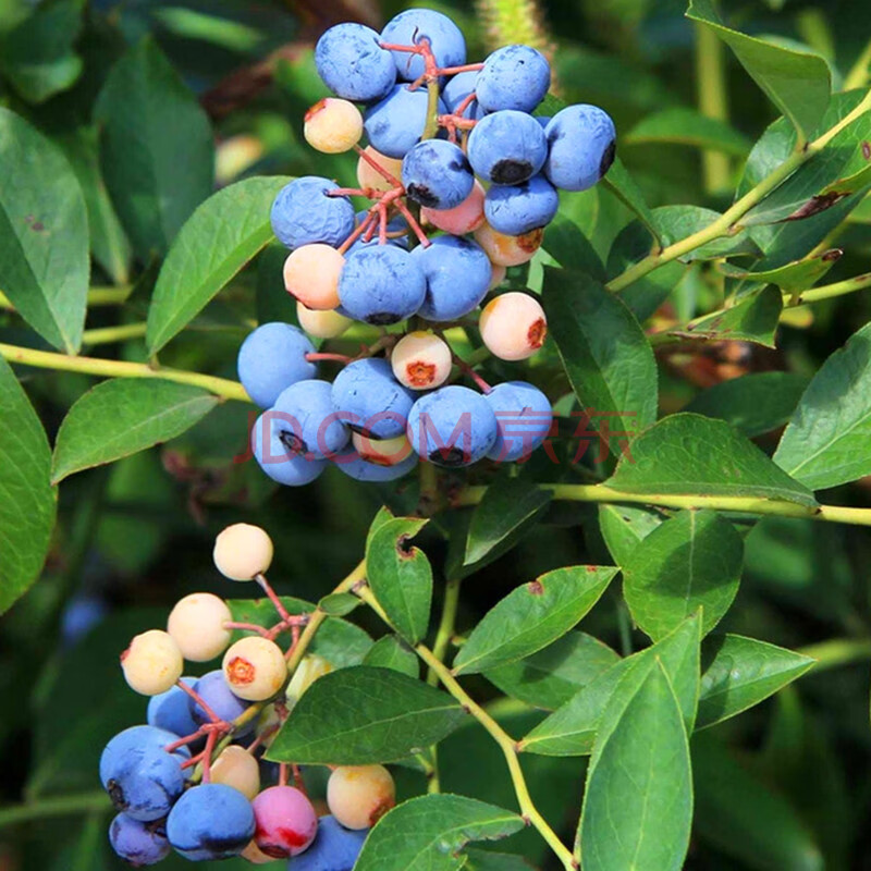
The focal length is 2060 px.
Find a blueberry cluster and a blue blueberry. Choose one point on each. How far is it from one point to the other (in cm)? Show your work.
Blueberry cluster: at (415, 254), depth ≈ 35.9 cm
Blue blueberry: at (273, 362), depth ≈ 38.6 cm
Difference across the image ≈ 3.2 cm
Depth difference = 38.6 - 35.9 = 2.7 cm
Total distance = √(difference across the image² + depth difference²) = √(3.2² + 2.7²) = 4.2 cm
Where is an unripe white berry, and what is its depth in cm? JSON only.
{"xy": [255, 669], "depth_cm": 36.6}
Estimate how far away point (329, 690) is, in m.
0.357
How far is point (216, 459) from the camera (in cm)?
52.0
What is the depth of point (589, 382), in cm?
39.0
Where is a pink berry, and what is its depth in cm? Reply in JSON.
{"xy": [283, 822], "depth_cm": 36.4}
